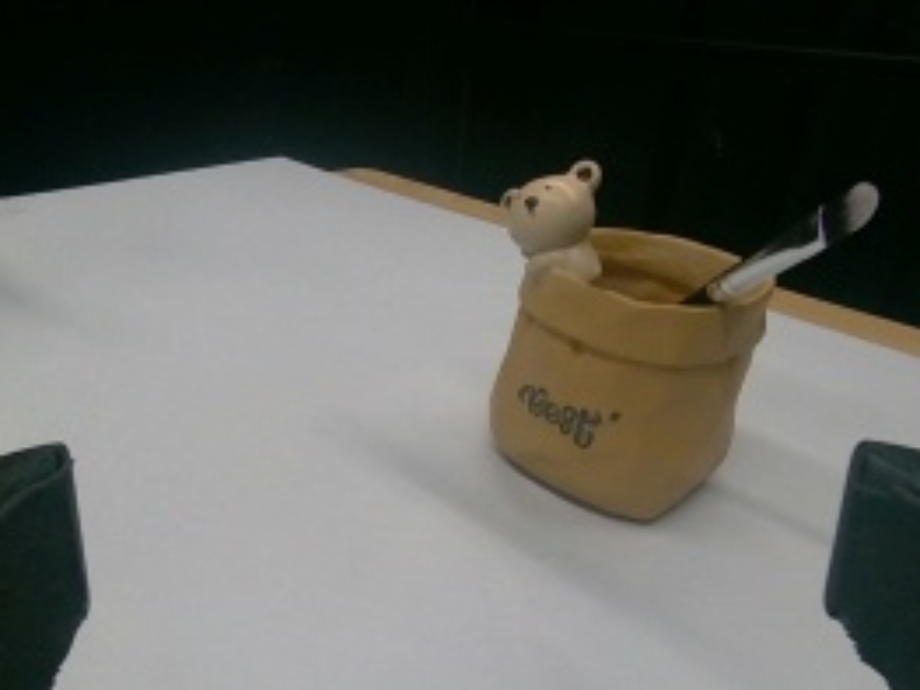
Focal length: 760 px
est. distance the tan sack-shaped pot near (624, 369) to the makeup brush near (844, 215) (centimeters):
7
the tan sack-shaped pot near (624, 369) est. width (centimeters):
7
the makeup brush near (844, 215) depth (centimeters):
17
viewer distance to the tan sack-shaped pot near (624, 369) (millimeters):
230
